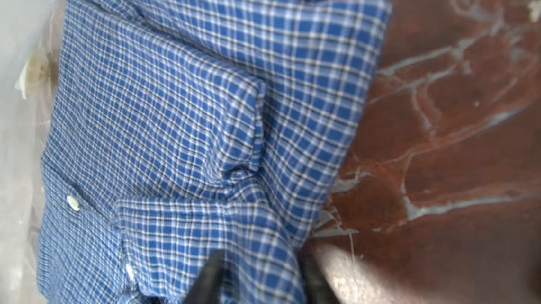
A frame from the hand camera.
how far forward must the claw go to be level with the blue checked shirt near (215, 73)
2.3 centimetres
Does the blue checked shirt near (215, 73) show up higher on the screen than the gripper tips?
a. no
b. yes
b
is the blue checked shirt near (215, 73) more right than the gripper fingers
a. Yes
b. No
b
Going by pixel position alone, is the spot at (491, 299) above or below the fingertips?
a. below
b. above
a
